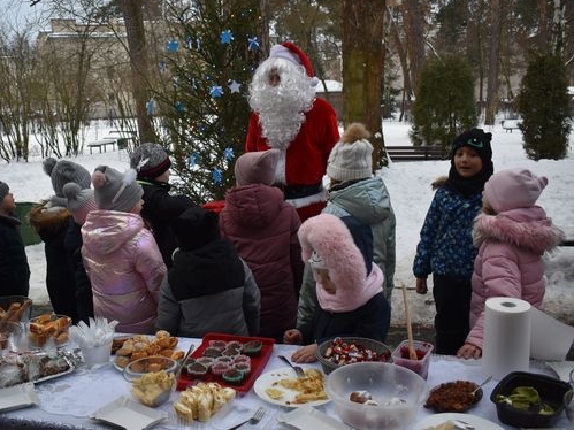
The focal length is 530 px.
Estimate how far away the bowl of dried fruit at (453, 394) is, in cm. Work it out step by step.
Edge pixels: (427, 396), (482, 396)
True size ≈ 18.1 cm
Size in the image = 482 - 427 = 55 px
Depth = focal length × true size / size in the image = 530 × 18.1 / 55 = 174.4 cm
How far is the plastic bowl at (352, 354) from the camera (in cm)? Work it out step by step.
Edge pixels: (317, 359), (386, 345)
True size ≈ 26.6 cm
Size in the image = √((386 - 317)² + (359 - 345)²) = 70 px
Depth = focal length × true size / size in the image = 530 × 26.6 / 70 = 201.4 cm
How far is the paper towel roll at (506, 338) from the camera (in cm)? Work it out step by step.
Edge pixels: (503, 297), (499, 379)
True size ≈ 28.7 cm
Size in the image = √((503 - 499)² + (379 - 297)²) = 82 px
Depth = focal length × true size / size in the image = 530 × 28.7 / 82 = 185.5 cm
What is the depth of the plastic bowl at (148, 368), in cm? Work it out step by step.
Edge pixels: (123, 372), (178, 364)
True size ≈ 21.1 cm
Size in the image = √((178 - 123)² + (372 - 364)²) = 56 px
Depth = focal length × true size / size in the image = 530 × 21.1 / 56 = 199.7 cm
